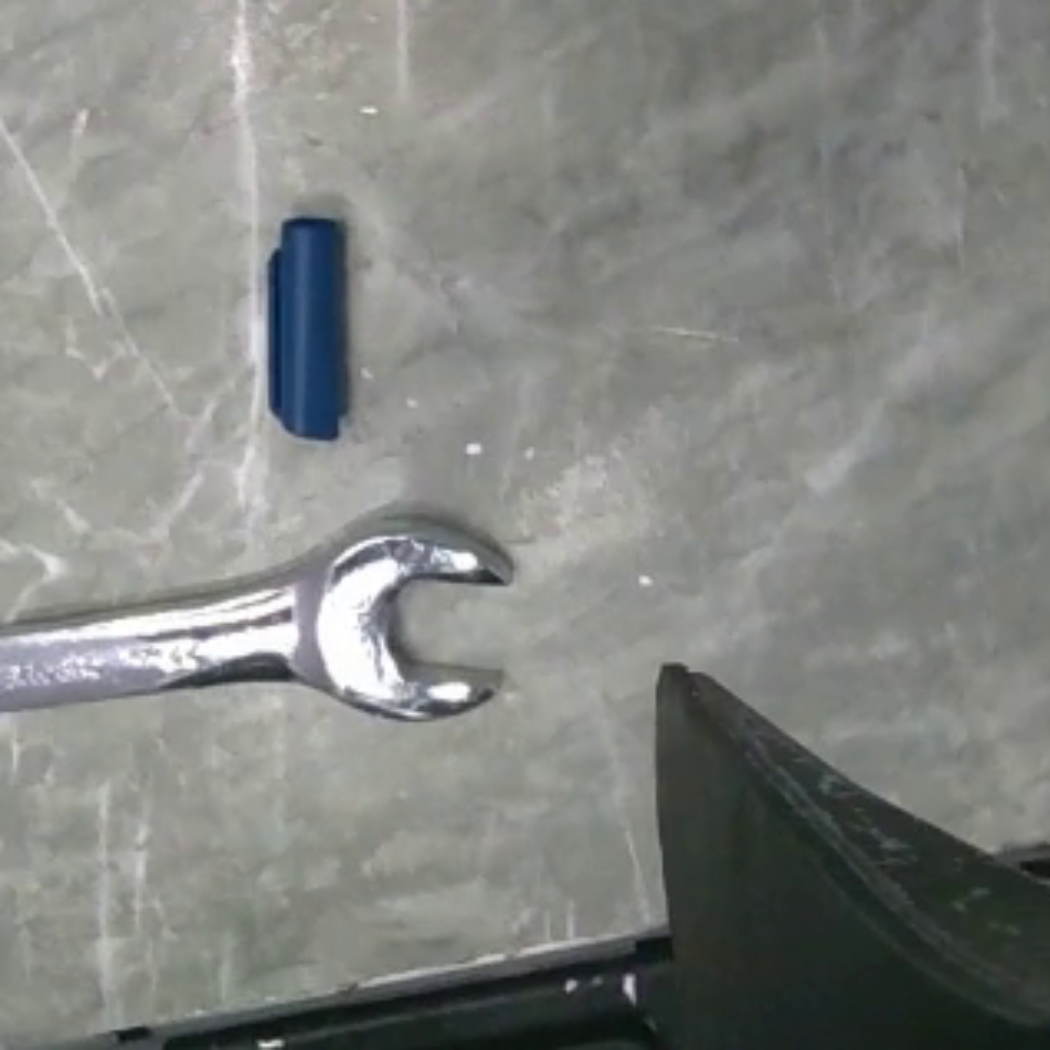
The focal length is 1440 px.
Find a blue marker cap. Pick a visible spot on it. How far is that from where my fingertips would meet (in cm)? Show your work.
Where the fingertips would meet: pixel (321, 691), depth ≈ 14.9 cm
Blue marker cap: pixel (309, 240), depth ≈ 26.8 cm
Ahead = object depth - fingertip depth = 26.8 - 14.9 = 11.9 cm
Right of the fingertips ≈ -0.7 cm
Down from the fingertips ≈ -7.0 cm
Distance = sqrt(ahead^2 + right^2 + down^2) = sqrt(11.9^2 + (-0.7)^2 + (-7.0)^2) = 13.8 cm
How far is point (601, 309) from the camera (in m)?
0.274
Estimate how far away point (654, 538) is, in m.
0.289
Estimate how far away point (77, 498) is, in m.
0.300
